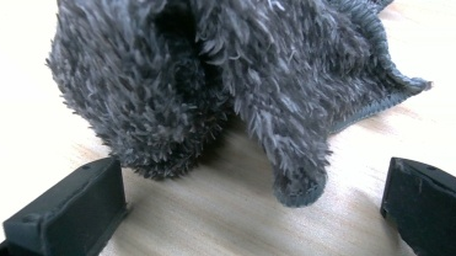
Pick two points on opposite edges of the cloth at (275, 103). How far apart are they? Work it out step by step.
Actual size ≈ 10.6 cm
Edges: (66, 103), (395, 103)
Size in the image = 395 - 66 = 329 px
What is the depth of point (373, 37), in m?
0.086
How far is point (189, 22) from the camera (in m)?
0.057
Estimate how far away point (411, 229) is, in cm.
7.5
